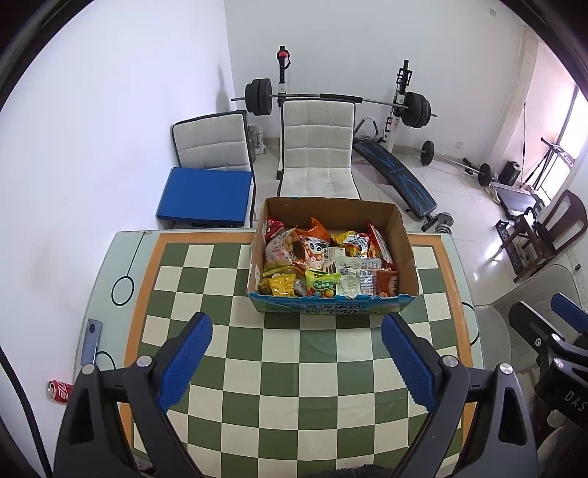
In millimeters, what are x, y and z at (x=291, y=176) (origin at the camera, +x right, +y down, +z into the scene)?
(-20, -406, 1216)

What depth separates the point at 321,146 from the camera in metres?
1.163

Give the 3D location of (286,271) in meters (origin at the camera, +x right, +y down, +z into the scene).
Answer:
(-0.021, 0.049, 0.501)

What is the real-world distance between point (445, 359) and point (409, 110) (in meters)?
1.972

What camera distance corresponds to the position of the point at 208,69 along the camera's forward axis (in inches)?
44.20

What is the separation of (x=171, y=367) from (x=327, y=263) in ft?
1.534

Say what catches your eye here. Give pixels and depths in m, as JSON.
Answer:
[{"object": "smooth table", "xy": [228, 341], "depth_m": 0.449}]

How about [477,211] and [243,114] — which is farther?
[477,211]

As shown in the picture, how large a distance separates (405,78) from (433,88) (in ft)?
1.750

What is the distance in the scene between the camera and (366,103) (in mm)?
1696

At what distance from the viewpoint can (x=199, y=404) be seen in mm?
363

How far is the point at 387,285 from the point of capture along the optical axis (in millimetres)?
470

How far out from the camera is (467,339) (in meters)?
0.422

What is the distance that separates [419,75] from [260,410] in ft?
8.203

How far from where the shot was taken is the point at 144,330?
0.451m

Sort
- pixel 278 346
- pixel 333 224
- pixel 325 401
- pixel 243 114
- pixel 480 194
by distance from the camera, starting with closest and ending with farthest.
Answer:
pixel 325 401
pixel 278 346
pixel 333 224
pixel 243 114
pixel 480 194

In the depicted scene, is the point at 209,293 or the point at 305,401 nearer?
the point at 305,401

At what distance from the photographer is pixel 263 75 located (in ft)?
5.152
